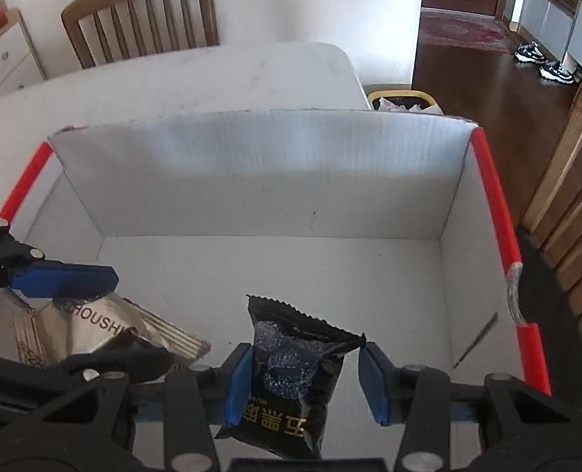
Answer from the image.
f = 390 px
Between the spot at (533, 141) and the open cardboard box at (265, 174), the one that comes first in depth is the open cardboard box at (265, 174).
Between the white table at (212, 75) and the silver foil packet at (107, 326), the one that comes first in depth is the silver foil packet.
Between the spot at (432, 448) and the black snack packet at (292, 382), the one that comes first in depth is the spot at (432, 448).
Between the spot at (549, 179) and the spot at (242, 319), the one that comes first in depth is the spot at (242, 319).
